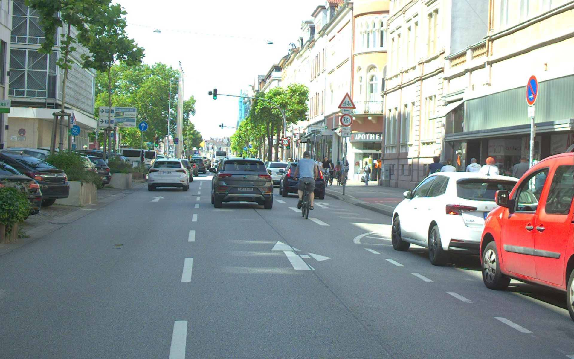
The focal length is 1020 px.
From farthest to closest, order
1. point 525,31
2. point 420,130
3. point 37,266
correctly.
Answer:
point 420,130 > point 525,31 > point 37,266

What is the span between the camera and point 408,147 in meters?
58.8

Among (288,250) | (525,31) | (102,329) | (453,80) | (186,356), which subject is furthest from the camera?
(453,80)

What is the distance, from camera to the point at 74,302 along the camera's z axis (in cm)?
1072

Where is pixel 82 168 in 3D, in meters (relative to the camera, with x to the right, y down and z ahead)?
(-6.04, -0.23, 30.58)

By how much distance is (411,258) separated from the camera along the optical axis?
55.0 feet

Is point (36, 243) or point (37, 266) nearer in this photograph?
point (37, 266)

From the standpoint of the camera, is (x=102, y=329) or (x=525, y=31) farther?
(x=525, y=31)

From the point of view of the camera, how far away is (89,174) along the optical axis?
99.8 feet

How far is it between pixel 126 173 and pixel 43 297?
35.4 m

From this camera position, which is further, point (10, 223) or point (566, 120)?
point (566, 120)

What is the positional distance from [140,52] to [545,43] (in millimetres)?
20237

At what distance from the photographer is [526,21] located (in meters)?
37.2

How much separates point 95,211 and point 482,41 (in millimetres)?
25243

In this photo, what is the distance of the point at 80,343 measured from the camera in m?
8.42

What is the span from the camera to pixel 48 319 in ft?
31.7

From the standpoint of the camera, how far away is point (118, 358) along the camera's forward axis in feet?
25.8

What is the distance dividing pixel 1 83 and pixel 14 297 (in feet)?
163

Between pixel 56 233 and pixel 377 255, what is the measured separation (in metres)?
7.01

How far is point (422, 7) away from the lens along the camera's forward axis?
185 ft

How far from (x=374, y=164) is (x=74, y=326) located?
194 ft

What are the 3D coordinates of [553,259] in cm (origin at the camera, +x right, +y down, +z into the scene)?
(292, 90, 1113)

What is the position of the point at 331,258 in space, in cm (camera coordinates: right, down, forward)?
(71, 126, 1579)
